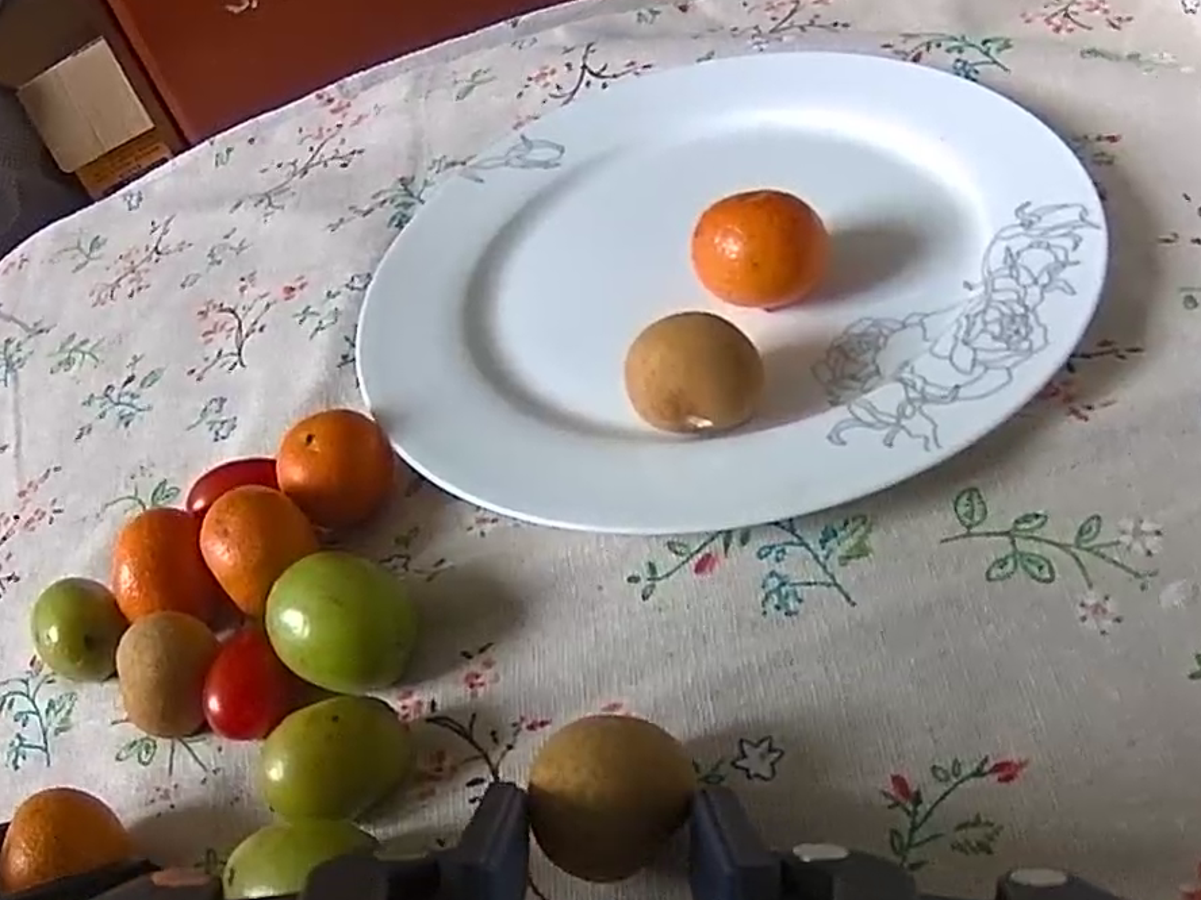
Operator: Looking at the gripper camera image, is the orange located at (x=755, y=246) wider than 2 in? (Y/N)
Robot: N.
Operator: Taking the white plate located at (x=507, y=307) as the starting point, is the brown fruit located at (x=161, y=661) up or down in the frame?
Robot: down
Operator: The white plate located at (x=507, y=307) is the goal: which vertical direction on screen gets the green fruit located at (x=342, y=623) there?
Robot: up
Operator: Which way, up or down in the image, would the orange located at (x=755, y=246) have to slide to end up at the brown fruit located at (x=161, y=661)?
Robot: down
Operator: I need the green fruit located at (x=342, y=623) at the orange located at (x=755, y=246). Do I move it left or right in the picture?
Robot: right
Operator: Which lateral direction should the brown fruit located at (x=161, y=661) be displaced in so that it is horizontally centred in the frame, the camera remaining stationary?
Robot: right
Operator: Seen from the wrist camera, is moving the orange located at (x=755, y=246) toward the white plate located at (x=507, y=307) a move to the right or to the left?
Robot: left
